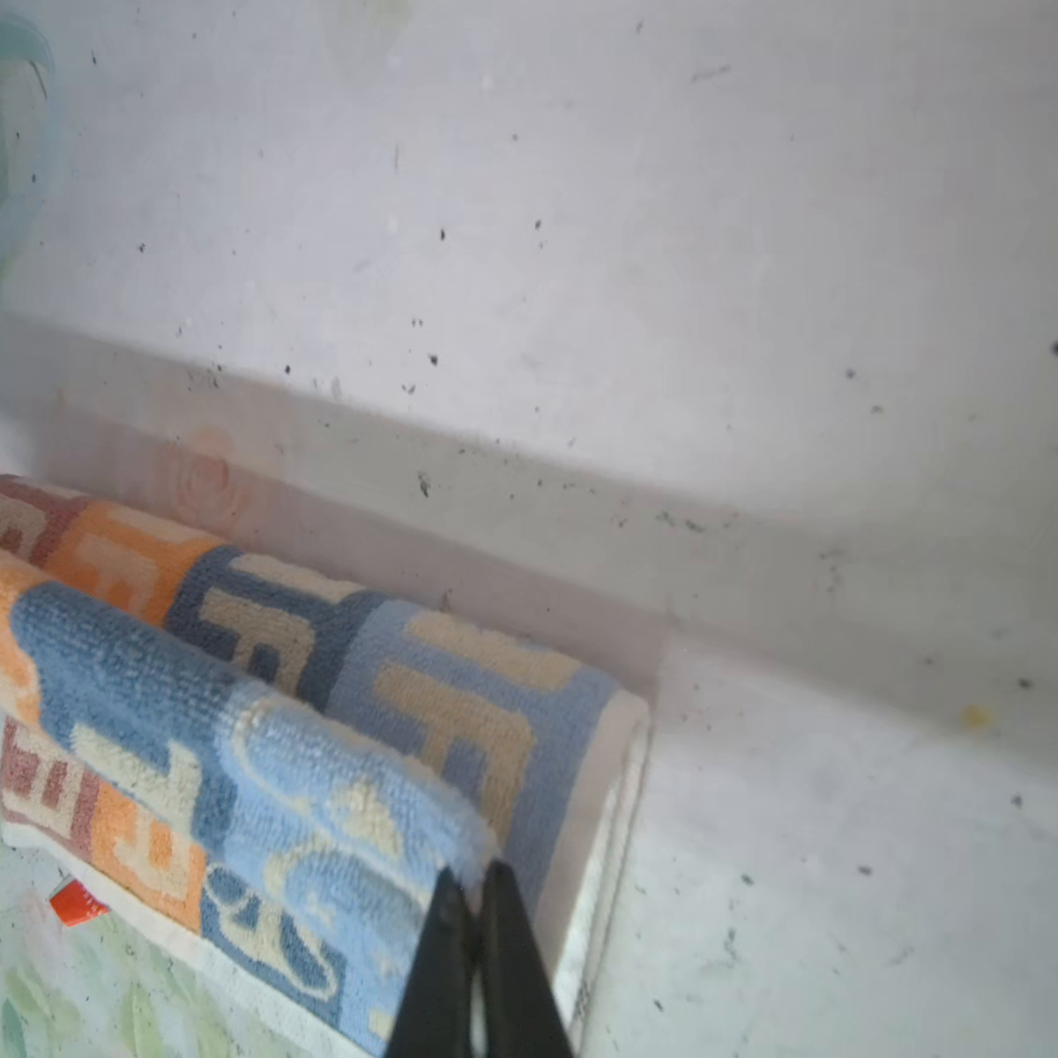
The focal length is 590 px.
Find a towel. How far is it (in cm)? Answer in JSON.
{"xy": [249, 721], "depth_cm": 10.9}
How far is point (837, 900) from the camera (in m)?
0.124
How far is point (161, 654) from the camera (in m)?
0.122
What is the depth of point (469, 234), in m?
0.148
